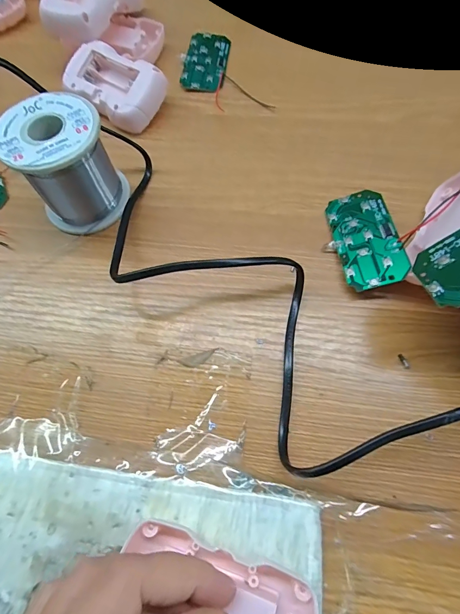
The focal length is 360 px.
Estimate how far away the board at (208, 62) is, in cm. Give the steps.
Endpoints: (210, 33), (198, 92)
Physical size ≈ 5.4 cm
Apparent size = √((210 − 198)² + (92 − 33)²) = 60 px
Depth = focal length × physical size ÷ apparent size = 360 × 5.4 ÷ 60 = 32.4 cm
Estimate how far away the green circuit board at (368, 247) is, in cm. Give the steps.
Endpoints: (347, 195), (384, 286)
Physical size ≈ 6.3 cm
Apparent size = √((384 − 347)² + (286 − 195)²) = 98 px
Depth = focal length × physical size ÷ apparent size = 360 × 6.3 ÷ 98 = 23.1 cm
